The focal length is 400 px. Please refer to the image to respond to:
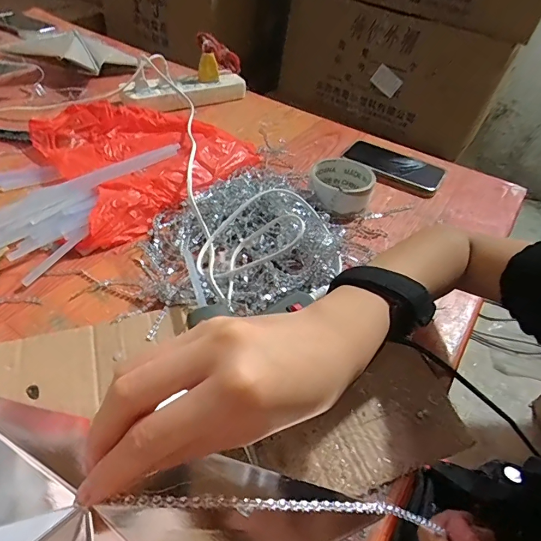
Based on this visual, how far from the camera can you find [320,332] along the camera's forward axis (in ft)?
0.656

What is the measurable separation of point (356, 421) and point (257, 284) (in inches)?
5.94

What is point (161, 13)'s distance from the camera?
1.778 metres

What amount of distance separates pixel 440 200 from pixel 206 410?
0.528 meters

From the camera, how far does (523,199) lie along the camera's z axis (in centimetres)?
59.3

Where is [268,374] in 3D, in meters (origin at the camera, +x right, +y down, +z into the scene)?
(-0.001, 0.041, 0.158)

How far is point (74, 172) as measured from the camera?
0.507m

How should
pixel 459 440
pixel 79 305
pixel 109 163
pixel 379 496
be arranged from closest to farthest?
pixel 379 496
pixel 459 440
pixel 79 305
pixel 109 163

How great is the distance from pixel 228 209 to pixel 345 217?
0.494 feet

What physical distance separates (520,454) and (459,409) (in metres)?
0.191

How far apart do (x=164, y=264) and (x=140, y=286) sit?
38 millimetres

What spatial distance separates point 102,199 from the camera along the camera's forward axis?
445mm

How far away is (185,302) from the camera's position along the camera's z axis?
0.375 meters

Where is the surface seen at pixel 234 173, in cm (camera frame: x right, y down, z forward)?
(-5.1, -13.6, 55.6)

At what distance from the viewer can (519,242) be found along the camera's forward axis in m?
0.316

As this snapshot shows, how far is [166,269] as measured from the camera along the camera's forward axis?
16.26 inches

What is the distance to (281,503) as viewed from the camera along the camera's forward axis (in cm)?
18.8

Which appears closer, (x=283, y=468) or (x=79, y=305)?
(x=283, y=468)

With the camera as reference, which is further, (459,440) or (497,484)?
(497,484)

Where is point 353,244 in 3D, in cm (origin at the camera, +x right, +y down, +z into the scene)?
(10.0, -3.2, 47.7)

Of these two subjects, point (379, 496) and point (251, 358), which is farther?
point (379, 496)

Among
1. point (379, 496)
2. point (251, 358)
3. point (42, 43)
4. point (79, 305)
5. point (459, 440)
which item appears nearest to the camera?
point (251, 358)

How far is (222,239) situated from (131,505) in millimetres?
302
